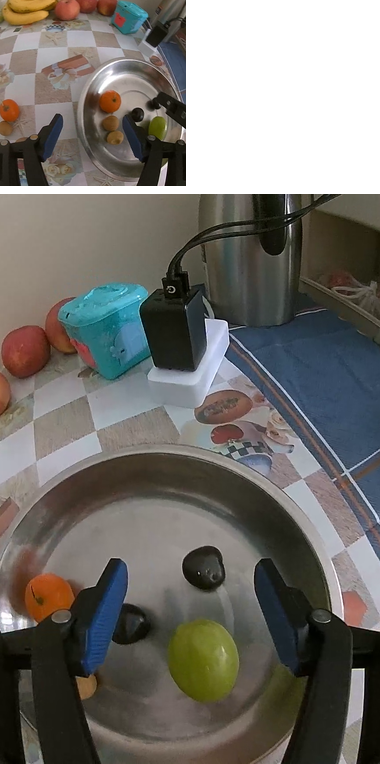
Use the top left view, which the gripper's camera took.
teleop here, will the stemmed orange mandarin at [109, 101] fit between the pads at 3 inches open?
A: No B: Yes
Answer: B
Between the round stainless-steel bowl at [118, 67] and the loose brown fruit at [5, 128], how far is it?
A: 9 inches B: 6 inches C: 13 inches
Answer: A
